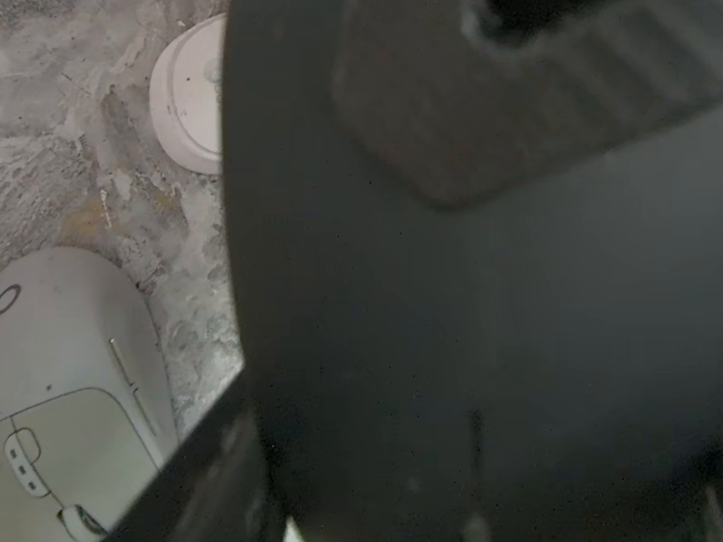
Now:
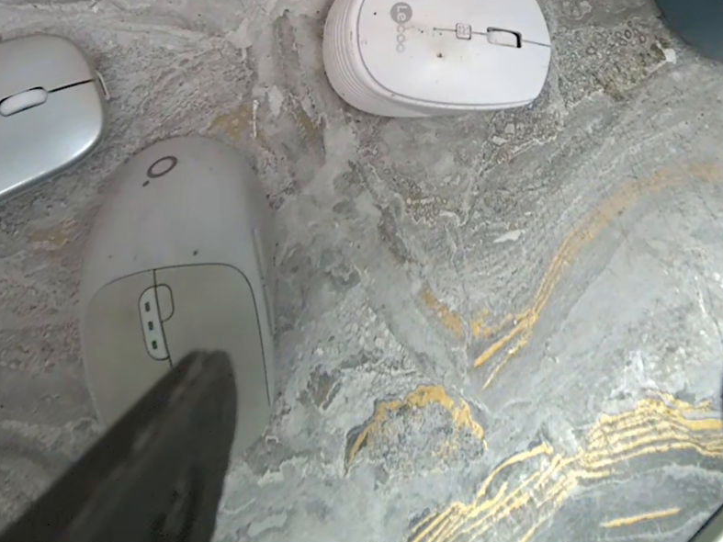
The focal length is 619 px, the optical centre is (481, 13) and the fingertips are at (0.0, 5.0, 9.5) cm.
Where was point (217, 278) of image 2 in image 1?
[76, 404]
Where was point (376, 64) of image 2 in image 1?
[200, 133]
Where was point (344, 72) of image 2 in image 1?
[175, 146]
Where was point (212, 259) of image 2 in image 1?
[66, 389]
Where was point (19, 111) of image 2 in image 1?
out of view
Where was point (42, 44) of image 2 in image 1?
out of view
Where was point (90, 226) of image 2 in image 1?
out of view
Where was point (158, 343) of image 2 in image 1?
[35, 482]
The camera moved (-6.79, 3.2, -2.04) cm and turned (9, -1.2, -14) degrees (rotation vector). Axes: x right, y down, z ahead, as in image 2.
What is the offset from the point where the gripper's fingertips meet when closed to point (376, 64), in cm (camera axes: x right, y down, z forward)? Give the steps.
Match in image 1: (200, 133)
Lens distortion: small
Without the rotation = (200, 133) rotated by (-9, 1.2, 14) degrees = (173, 162)
Shift in x = 173 - 376 = -203 px
Pixels from centre = 173 - 481 = -308 px
Depth = (focal length * move right - pixels from centre * move ahead) / shift = (619 * (-6.79) - (-308) * (-2.04)) / (-203) = (-4203.01 - 628.32) / (-203) = -4831.33 / (-203) = 23.8 cm
Right of the camera: about -4.1 cm
Down from the camera: about 1.8 cm
From the fingertips = (right, down, depth) - fingertips = (-4.1, 1.8, 23.8) - (0.0, 5.0, 9.5) = (-4.1, -3.2, 14.3) cm
If I closed now, would that point be between the fingertips? no
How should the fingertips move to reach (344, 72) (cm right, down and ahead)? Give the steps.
Match in image 1: (175, 146)
Lens distortion: small
Without the rotation = (175, 146) rotated by (-9, 1.2, 14) degrees = (144, 169)
Shift in x = 144 - 344 = -200 px
Pixels from centre = 144 - 481 = -337 px
Depth = (focal length * move right - pixels from centre * move ahead) / shift = (619 * (-6.79) - (-337) * (-2.04)) / (-200) = (-4203.01 - 687.48) / (-200) = -4890.49 / (-200) = 24.5 cm
Right of the camera: about -5.4 cm
Down from the camera: about 2.1 cm
From the fingertips = (right, down, depth) - fingertips = (-5.4, 2.1, 24.5) - (0.0, 5.0, 9.5) = (-5.4, -2.9, 15.0) cm
If I closed now, would that point be between the fingertips? no
